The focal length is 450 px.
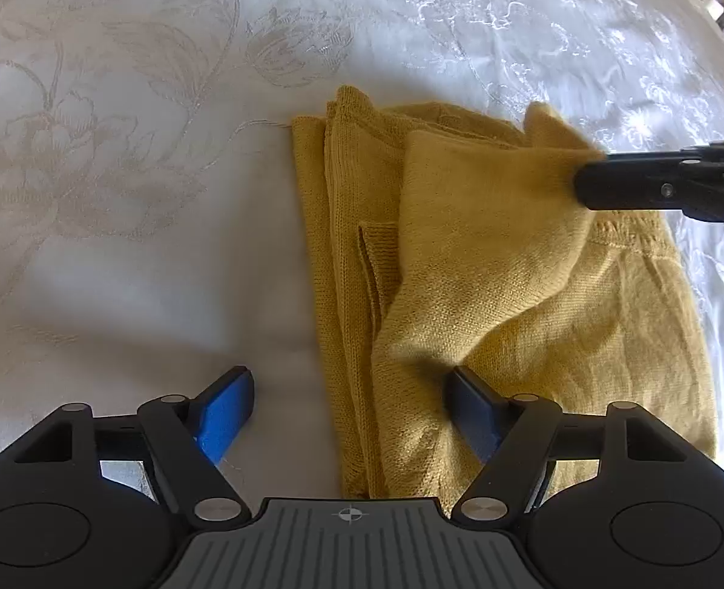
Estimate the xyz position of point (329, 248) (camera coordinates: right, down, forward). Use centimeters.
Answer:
(-1.2, -1.7, 16.1)

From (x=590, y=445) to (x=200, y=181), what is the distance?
0.491ft

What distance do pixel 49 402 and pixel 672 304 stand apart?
26.8cm

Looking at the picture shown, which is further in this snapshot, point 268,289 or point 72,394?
point 268,289

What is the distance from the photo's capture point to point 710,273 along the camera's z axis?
0.27 metres

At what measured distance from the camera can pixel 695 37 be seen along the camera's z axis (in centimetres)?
62.7

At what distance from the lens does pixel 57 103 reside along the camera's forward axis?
0.14m

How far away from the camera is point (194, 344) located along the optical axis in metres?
0.13

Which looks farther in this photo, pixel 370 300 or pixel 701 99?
pixel 701 99

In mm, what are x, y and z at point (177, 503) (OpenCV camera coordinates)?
(-29, 33, 61)

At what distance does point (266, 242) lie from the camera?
156 mm

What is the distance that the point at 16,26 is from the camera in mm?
139

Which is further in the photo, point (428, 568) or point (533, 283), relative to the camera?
point (533, 283)

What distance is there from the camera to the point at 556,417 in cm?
9.1

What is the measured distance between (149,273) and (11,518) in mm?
101

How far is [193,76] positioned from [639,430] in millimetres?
201

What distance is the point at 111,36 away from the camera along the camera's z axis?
0.16 metres

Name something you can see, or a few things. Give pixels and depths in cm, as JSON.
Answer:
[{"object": "yellow knit garment", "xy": [506, 292], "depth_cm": 13.5}, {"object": "white bedspread", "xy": [112, 111], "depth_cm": 14.8}]
